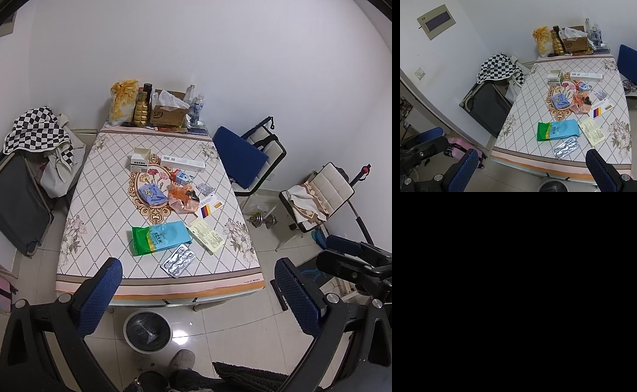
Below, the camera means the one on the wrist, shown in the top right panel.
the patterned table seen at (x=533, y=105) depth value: 75.5cm
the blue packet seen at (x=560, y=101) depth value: 67.4cm
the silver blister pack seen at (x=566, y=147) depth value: 47.9cm
